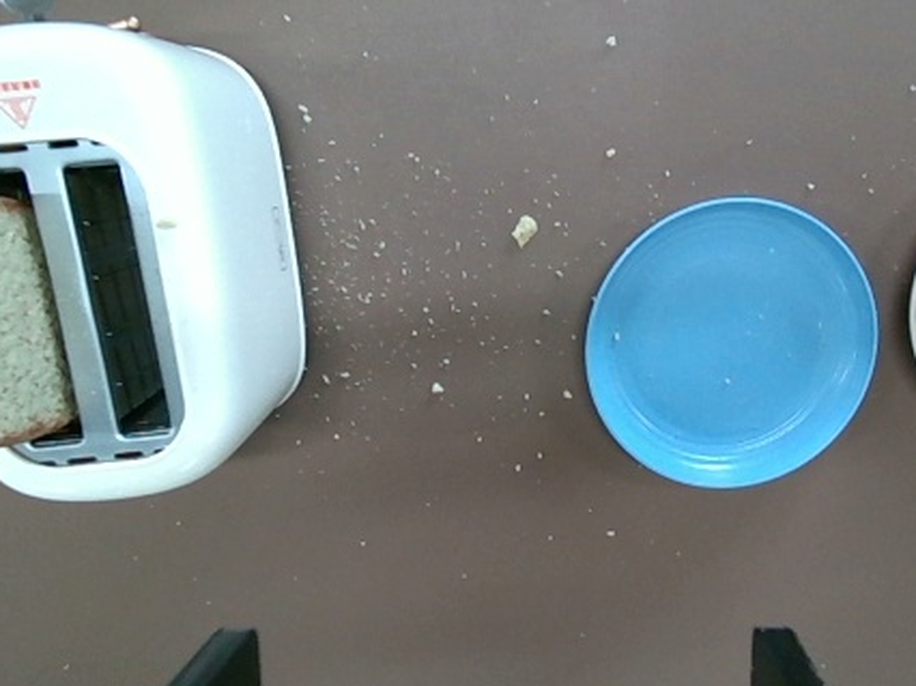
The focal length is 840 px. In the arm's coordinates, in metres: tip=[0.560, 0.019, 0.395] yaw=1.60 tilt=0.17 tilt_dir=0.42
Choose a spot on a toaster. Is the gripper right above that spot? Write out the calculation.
Toaster: at (136, 138)
Going straight down, the gripper lands at: (506, 281)
Gap right in the picture ≈ -0.159 m
Gap up in the picture ≈ 0.099 m
Picture right, in the arm's axes = (cos(yaw), sin(yaw)) = (cos(1.60), sin(1.60)) = (-0.029, 1.000)
Picture up, in the arm's axes = (-sin(yaw), cos(yaw)) = (-1.000, -0.029)
Move = gap right × picture right + gap up × picture up = -0.159 × (-0.029, 1.000) + 0.099 × (-1.000, -0.029) = (-0.094, -0.162) m
Target = tip + move = (0.560, 0.019) + (-0.094, -0.162) = (0.466, -0.143) m
Length of the move = √((-0.094)² + (-0.162)²) = 0.187 m
Lined up (within 0.02 m)? 0.187 ≥ 0.02, so no
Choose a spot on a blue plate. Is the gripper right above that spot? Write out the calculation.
Blue plate: at (734, 327)
Going straight down, the gripper lands at: (506, 281)
Gap right in the picture ≈ 0.154 m
Gap up in the picture ≈ -0.038 m
Picture right, in the arm's axes = (cos(yaw), sin(yaw)) = (cos(1.60), sin(1.60)) = (-0.029, 1.000)
Picture up, in the arm's axes = (-sin(yaw), cos(yaw)) = (-1.000, -0.029)
Move = gap right × picture right + gap up × picture up = 0.154 × (-0.029, 1.000) + (-0.038) × (-1.000, -0.029) = (0.034, 0.155) m
Target = tip + move = (0.560, 0.019) + (0.034, 0.155) = (0.594, 0.174) m
Length of the move = √(0.034² + 0.155²) = 0.159 m
Lined up (within 0.02 m)? 0.159 ≥ 0.02, so no
